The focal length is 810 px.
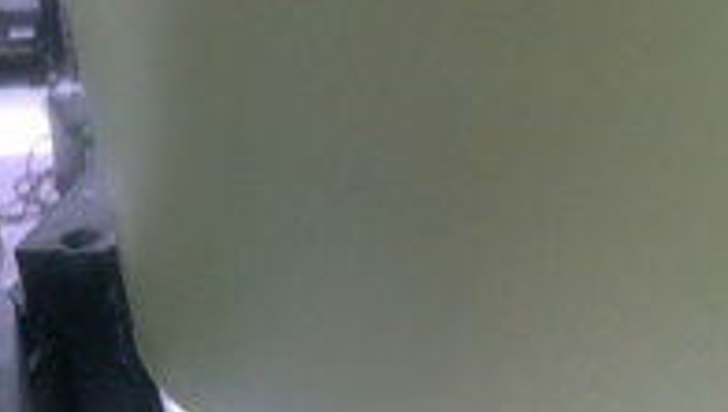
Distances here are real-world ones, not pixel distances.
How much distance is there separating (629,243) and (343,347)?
0.021m

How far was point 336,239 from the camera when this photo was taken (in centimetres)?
5.4

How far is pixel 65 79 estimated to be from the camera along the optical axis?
8.702 ft

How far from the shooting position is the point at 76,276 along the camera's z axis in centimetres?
7.5

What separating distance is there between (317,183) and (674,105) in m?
0.022

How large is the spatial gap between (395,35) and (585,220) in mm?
18

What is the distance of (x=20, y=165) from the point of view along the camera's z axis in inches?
85.34

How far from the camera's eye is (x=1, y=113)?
2482 mm

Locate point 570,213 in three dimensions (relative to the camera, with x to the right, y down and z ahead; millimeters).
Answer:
(13, 0, 52)

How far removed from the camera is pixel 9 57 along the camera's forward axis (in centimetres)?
265.3

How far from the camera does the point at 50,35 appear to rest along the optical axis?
2.687m

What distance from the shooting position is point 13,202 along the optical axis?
1998mm

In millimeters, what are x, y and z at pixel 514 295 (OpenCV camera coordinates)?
(10, 6, 56)

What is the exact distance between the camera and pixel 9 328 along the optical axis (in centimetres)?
7.1

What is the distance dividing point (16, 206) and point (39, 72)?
0.861 meters

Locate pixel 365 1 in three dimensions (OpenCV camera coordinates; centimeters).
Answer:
(0.0, -1.1, 4.4)
